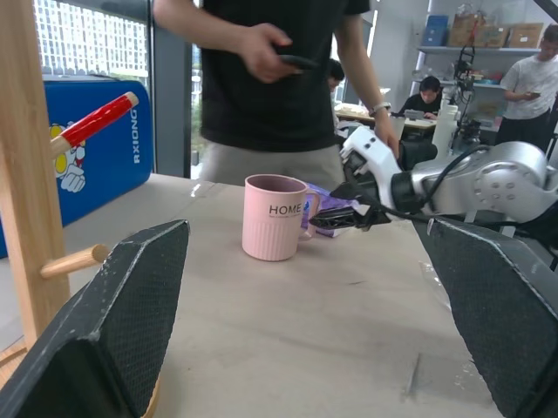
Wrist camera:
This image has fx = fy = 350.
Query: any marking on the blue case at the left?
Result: Yes, it has white lettering and a cartoon graphic in white, yellow and red.
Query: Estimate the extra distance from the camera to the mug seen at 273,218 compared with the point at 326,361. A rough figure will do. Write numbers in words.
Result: five inches
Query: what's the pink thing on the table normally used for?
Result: It's a mug, normally used for drinking things like coffee or tea.
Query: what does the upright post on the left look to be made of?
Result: It looks like light-coloured wood.
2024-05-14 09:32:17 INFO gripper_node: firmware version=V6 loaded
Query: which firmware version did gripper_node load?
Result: It loaded firmware version V6.
